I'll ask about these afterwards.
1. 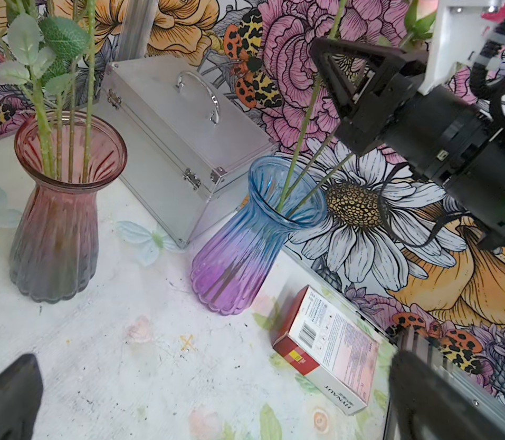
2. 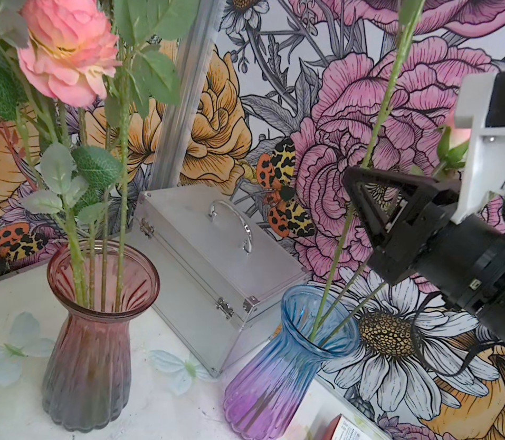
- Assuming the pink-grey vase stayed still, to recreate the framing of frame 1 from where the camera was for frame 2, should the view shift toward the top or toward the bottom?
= toward the bottom
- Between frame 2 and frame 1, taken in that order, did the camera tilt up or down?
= down
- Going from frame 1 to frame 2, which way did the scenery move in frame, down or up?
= down
